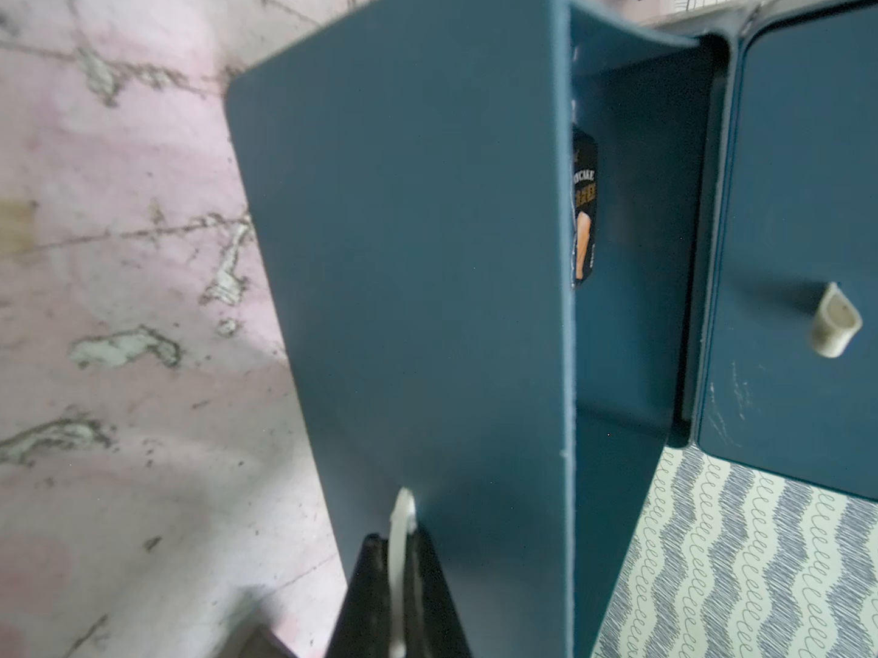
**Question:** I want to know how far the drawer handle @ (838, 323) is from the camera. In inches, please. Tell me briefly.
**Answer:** Somewhere near 5.7 inches.

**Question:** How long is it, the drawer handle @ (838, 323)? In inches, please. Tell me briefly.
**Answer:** About 0.8 inches, I think.

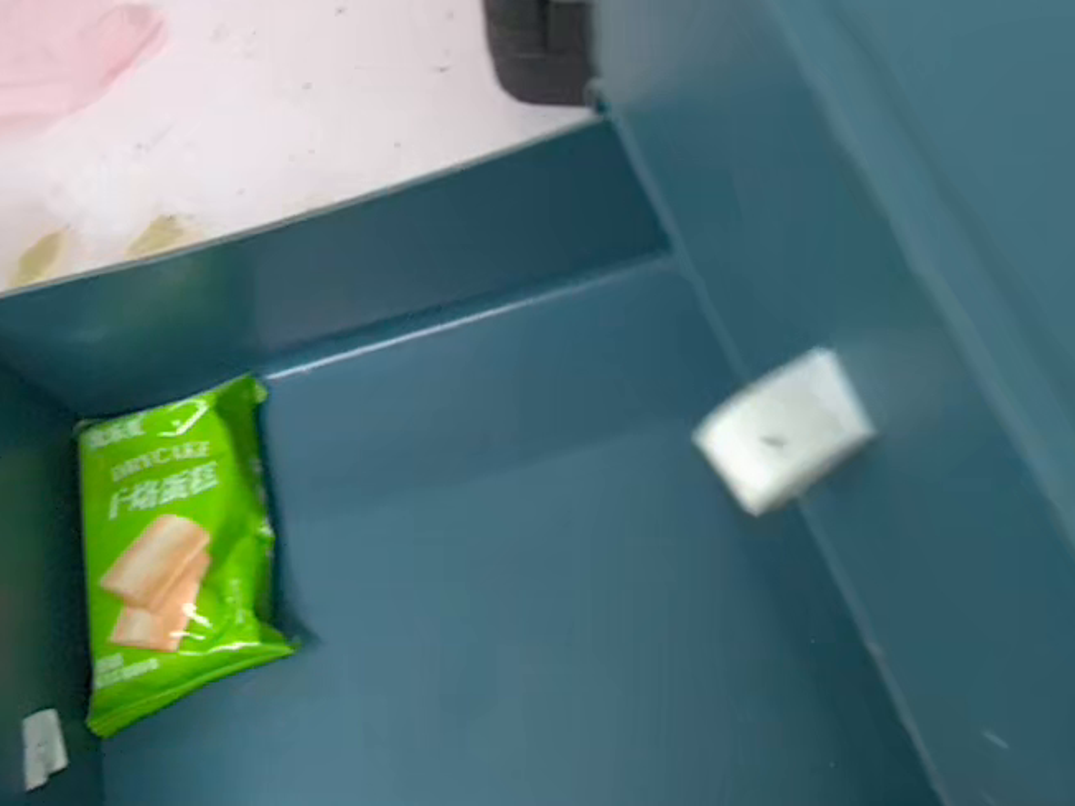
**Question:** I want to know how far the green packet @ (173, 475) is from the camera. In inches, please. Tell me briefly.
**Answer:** Somewhere near 11.0 inches.

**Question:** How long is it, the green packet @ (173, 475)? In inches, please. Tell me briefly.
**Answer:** About 2.7 inches, I think.

